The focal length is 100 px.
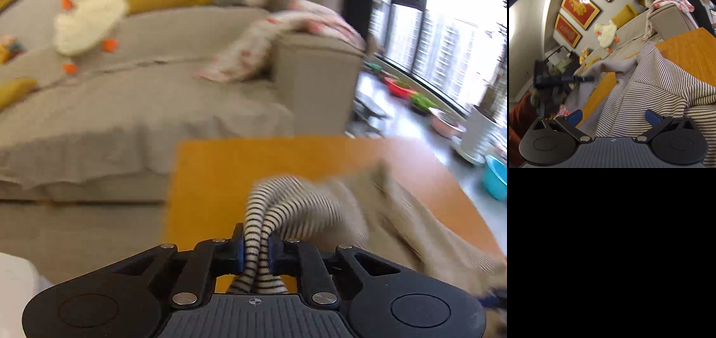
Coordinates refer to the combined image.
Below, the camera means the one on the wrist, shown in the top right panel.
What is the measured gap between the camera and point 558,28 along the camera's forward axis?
82.52 inches

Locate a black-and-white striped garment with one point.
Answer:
(645,90)

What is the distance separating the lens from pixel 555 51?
2.471 meters

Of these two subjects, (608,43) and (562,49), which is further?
(562,49)

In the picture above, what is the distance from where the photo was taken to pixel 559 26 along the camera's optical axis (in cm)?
202.2

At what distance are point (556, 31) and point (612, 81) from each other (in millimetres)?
3099

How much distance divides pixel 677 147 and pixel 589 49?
8.024ft

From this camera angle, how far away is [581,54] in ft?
8.394

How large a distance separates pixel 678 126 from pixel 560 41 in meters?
3.440

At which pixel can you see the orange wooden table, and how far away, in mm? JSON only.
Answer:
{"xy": [690, 54], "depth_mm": 169}

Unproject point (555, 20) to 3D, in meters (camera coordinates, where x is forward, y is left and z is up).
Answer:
(1.880, 1.664, 1.923)

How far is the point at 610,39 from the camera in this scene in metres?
1.434

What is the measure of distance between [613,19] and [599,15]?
329mm

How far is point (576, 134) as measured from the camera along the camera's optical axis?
0.198ft

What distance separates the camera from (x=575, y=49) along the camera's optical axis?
2512 mm

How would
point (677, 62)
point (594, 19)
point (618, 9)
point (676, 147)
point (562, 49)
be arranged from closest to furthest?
1. point (676, 147)
2. point (677, 62)
3. point (618, 9)
4. point (594, 19)
5. point (562, 49)

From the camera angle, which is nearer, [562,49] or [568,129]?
[568,129]

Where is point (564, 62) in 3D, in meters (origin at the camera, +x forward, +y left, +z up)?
(2.605, 1.524, 0.772)

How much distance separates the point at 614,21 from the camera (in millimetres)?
1325
